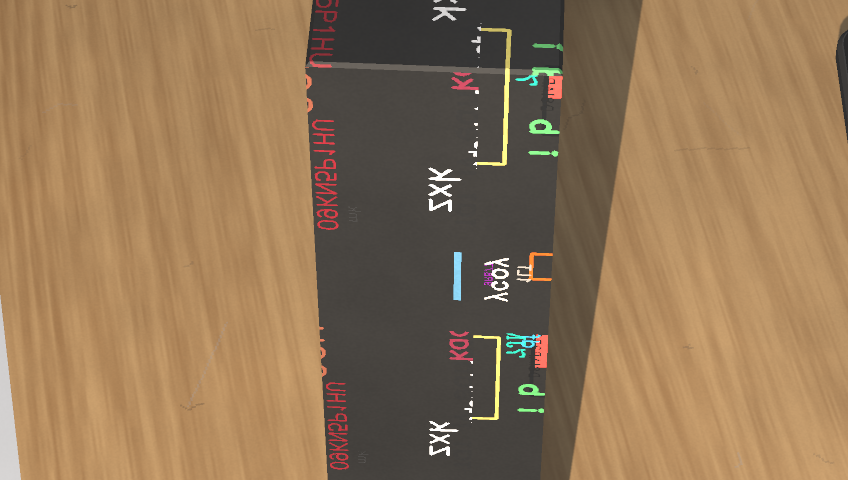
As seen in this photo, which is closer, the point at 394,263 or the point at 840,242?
the point at 394,263

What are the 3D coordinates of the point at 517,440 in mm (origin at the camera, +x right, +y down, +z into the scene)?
(22, 47, 616)

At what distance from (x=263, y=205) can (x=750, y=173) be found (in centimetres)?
16.4

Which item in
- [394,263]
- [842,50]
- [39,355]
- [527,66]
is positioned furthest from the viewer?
[842,50]

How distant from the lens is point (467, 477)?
24.76 inches

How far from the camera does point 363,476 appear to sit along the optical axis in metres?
0.63

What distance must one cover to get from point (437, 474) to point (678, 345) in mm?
227

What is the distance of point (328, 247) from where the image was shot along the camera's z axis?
565 mm

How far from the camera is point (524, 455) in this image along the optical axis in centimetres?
62.1

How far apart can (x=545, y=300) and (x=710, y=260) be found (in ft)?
0.97

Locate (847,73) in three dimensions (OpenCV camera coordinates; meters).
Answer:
(0.146, -0.057, 0.906)

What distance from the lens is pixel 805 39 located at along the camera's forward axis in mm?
927

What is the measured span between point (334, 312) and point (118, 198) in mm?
311

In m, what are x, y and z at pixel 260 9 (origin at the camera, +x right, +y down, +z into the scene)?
(-0.058, -0.082, 0.937)

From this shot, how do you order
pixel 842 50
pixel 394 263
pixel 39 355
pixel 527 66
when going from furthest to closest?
pixel 842 50
pixel 39 355
pixel 394 263
pixel 527 66

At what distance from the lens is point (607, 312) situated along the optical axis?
85.0cm

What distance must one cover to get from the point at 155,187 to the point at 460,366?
12.15 inches

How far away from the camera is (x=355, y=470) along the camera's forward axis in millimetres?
629

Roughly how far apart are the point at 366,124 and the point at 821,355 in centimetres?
33.9

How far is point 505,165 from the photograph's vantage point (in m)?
0.54

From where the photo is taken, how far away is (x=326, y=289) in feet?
1.89

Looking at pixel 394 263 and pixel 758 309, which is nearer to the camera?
pixel 394 263
